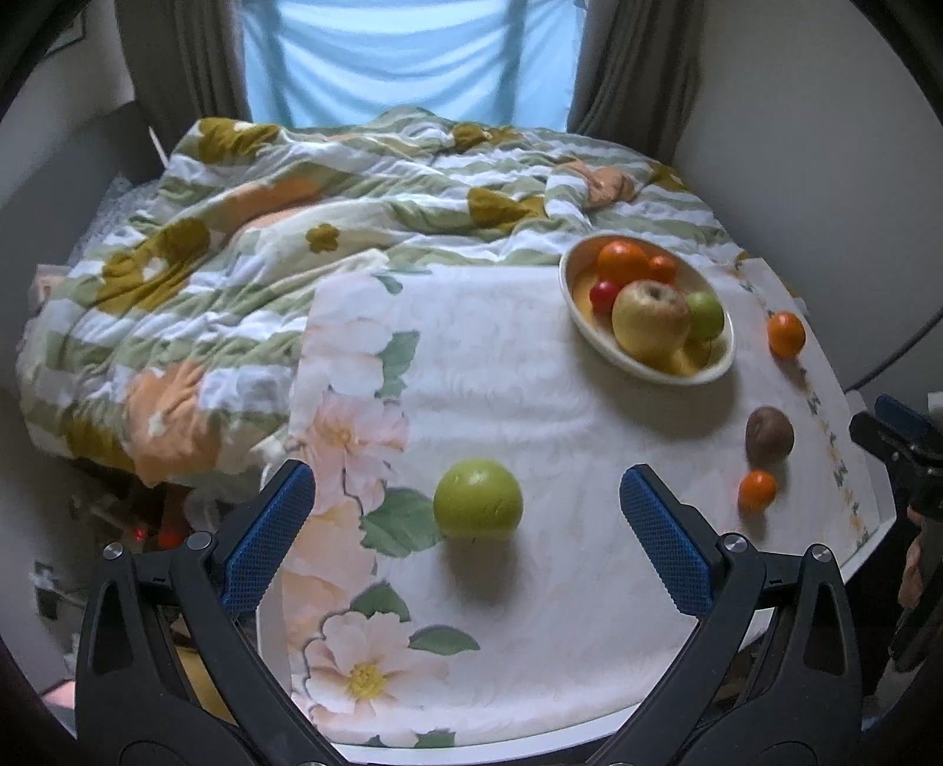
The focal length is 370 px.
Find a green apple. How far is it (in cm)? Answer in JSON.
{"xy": [478, 499], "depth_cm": 19.1}
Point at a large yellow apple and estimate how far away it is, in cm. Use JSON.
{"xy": [650, 322], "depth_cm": 26.3}
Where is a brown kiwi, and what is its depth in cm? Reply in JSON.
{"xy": [770, 433], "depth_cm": 23.6}
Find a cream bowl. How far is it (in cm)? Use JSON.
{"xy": [596, 342], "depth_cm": 28.9}
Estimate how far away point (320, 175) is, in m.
0.707
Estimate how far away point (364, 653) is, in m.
0.168
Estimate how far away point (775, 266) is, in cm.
78.2
